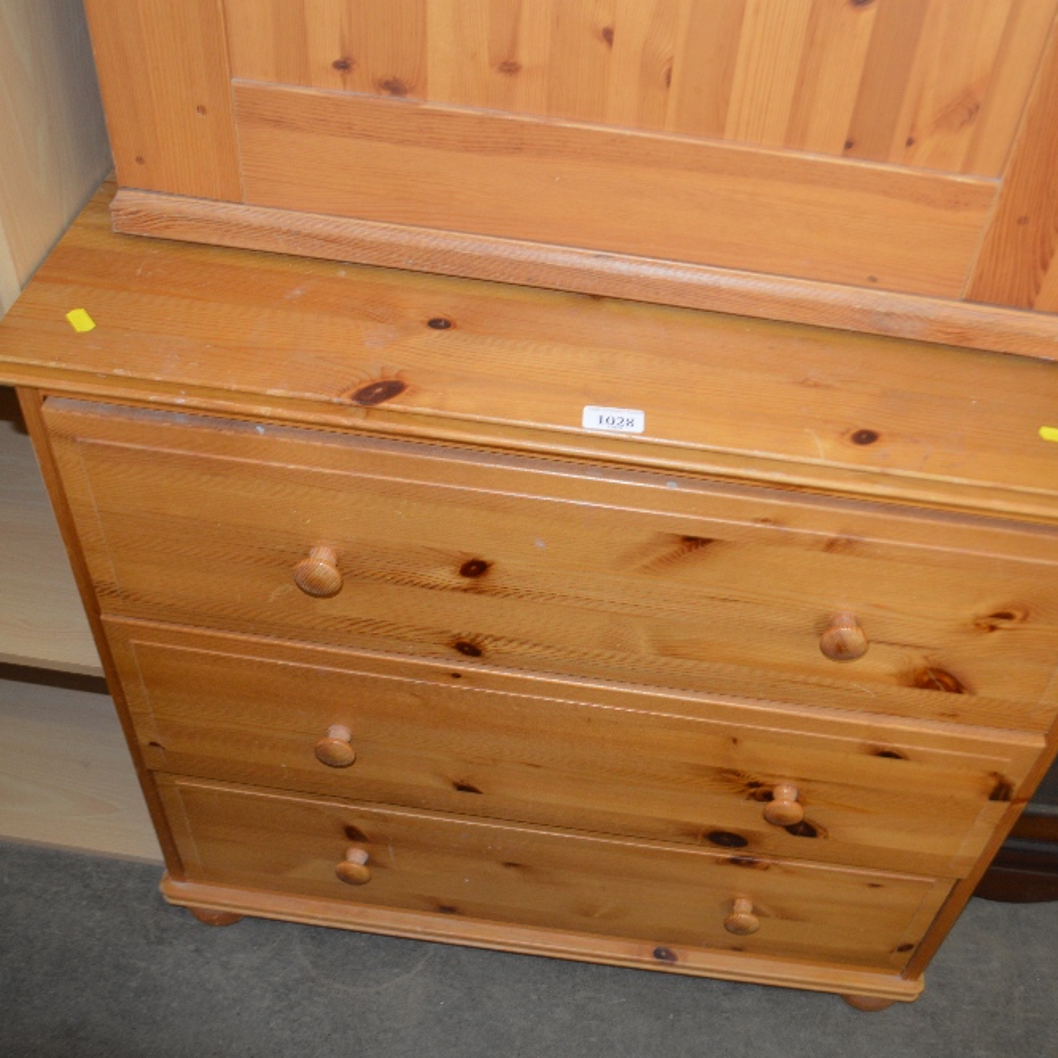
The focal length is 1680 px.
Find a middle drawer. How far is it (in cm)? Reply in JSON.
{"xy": [570, 753], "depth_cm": 136.6}
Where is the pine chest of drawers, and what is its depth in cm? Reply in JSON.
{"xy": [591, 594], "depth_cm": 123.4}
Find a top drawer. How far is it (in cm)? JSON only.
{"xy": [584, 567], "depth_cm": 121.5}
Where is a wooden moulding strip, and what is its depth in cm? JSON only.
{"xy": [605, 454], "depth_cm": 114.2}
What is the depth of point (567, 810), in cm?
142.0
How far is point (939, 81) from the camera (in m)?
1.117
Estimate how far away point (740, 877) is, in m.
1.466
